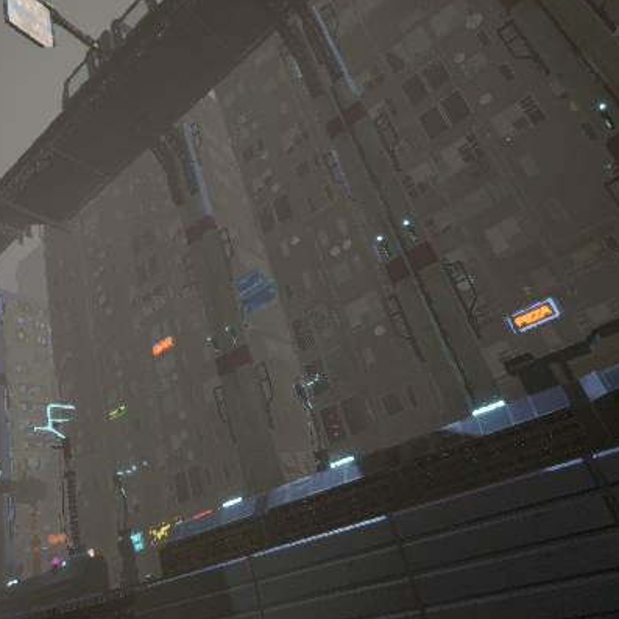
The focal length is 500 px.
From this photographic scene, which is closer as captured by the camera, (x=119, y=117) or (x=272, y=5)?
(x=272, y=5)

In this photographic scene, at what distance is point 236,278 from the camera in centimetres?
4356

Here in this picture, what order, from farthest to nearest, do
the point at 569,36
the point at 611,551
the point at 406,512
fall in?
1. the point at 569,36
2. the point at 406,512
3. the point at 611,551

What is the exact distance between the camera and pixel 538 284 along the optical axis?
2771cm

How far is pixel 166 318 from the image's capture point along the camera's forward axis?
3817 centimetres

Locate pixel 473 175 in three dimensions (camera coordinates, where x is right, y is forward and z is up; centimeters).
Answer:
(901, 2996, 748)

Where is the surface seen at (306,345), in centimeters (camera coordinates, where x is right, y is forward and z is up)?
(-37, 3116, -230)

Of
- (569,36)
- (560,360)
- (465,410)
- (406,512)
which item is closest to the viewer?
(406,512)

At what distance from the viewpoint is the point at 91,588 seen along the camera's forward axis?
23882 millimetres

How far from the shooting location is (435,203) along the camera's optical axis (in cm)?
3071

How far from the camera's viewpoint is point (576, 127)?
27.9 meters

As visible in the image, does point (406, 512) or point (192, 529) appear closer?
point (406, 512)

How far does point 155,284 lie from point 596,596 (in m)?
34.5

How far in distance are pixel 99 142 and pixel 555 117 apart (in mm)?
26672

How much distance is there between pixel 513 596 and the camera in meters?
14.2

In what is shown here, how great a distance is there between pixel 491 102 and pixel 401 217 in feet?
38.9

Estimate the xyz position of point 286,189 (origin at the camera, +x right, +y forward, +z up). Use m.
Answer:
(-1.83, 34.86, 8.18)

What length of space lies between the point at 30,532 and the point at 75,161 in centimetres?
5761

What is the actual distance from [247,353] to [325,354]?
18.7ft

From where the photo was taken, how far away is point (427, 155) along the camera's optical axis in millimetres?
31726

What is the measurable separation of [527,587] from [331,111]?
75.3 ft

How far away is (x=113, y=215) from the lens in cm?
4764

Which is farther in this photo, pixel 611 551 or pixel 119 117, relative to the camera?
pixel 119 117
